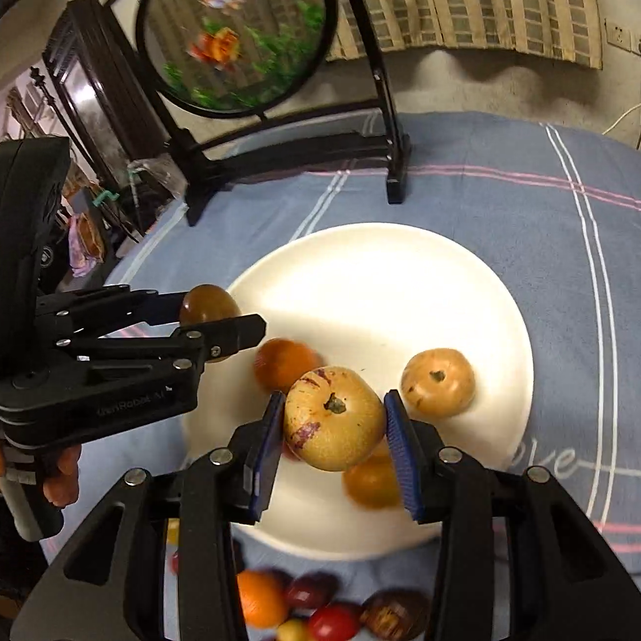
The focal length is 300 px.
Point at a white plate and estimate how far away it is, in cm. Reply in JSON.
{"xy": [372, 295], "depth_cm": 24.6}
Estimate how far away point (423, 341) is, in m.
0.212
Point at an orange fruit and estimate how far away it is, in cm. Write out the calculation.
Pixel: (282, 361)
Endpoints: (257, 382), (304, 344)
Size in pixels = √((304 − 257)² + (382 − 344)²) = 60 px
Actual size ≈ 4.0 cm
Depth = focal length × actual size / size in pixels = 300 × 4.0 / 60 = 20.0 cm
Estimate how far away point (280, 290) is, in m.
0.271
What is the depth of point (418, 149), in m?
0.365
